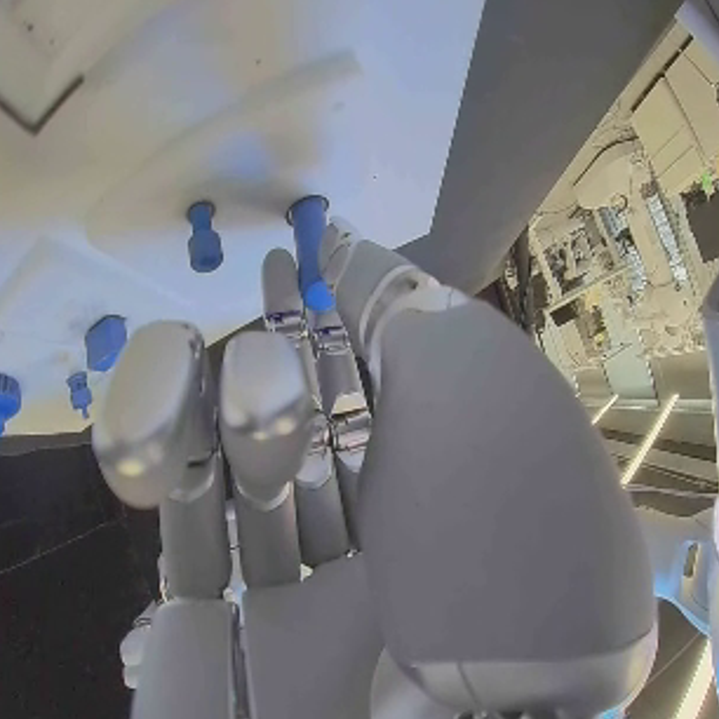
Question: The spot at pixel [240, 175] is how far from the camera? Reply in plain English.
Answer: 4.5 inches.

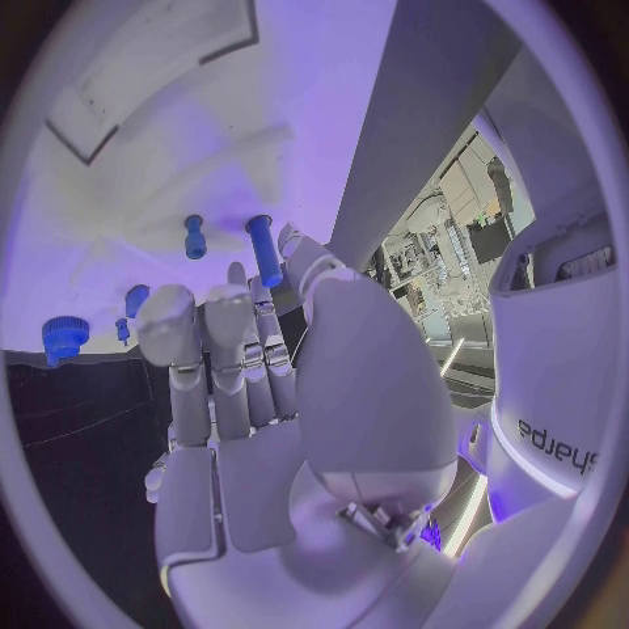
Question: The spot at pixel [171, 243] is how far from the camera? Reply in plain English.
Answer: 3.9 inches.

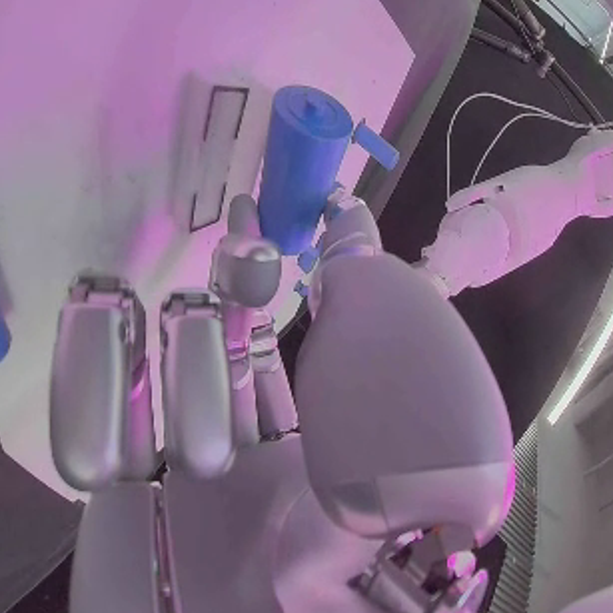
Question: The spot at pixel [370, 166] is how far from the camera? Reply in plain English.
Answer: 14.1 inches.

